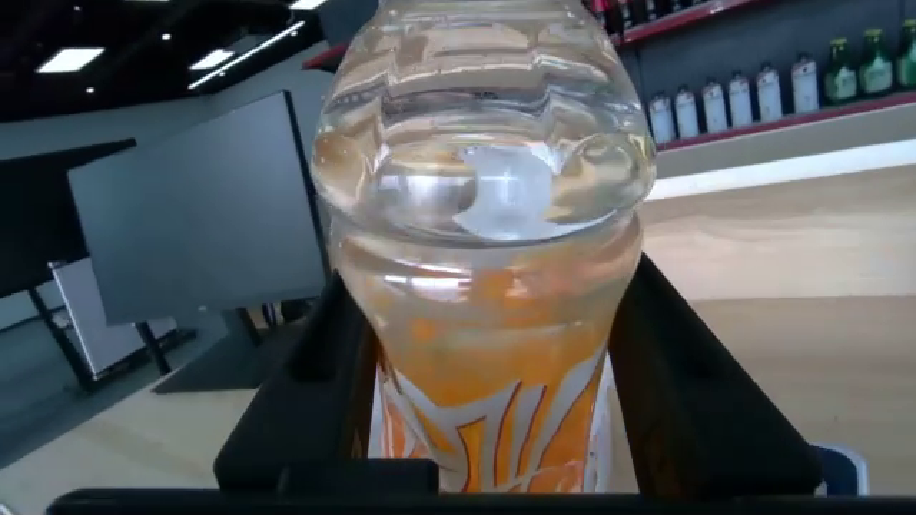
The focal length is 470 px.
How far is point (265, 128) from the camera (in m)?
0.657
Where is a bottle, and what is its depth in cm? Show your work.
Position in the image: (840, 79)
Opposite edges: (841, 39), (841, 102)
Size in the image = 102 - 39 = 63 px
Physical size ≈ 20.1 cm
Depth = focal length * physical size / size in the image = 470 * 20.1 / 63 = 150.0 cm
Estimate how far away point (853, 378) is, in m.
0.375
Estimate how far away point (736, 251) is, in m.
0.521
